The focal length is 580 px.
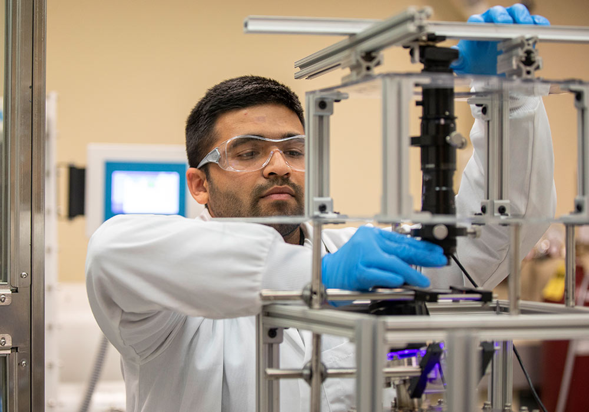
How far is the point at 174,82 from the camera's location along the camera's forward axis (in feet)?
10.6

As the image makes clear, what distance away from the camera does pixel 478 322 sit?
2.23 feet

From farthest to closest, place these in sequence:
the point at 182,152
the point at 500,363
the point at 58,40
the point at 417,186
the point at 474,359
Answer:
the point at 58,40 > the point at 182,152 > the point at 500,363 > the point at 417,186 > the point at 474,359

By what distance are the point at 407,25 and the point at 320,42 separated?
2700 millimetres

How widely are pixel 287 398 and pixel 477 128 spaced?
0.68 meters

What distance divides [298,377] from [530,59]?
545mm

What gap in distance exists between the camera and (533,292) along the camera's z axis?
11.5ft

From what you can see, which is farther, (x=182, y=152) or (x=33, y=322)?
(x=182, y=152)

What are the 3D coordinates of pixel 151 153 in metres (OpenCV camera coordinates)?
(-0.62, -0.23, 2.51)

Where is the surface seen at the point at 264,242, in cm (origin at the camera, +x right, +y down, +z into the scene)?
(-5, 6, 88)

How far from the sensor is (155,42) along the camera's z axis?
10.5 feet

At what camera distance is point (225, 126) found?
4.92 ft

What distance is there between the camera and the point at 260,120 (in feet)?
4.76

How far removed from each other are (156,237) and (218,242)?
120mm

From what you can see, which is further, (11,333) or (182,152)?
(182,152)

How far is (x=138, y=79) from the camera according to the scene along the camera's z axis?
3.21 meters

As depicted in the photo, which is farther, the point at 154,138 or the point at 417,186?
the point at 154,138

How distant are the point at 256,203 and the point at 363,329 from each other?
30.5 inches

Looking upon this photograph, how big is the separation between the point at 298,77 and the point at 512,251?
0.46 metres

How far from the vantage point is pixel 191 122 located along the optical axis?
1.64m

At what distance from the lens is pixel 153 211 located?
251 cm

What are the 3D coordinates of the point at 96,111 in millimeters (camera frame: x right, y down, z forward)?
(-1087, -519, 3184)

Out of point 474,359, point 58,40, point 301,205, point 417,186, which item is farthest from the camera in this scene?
point 58,40
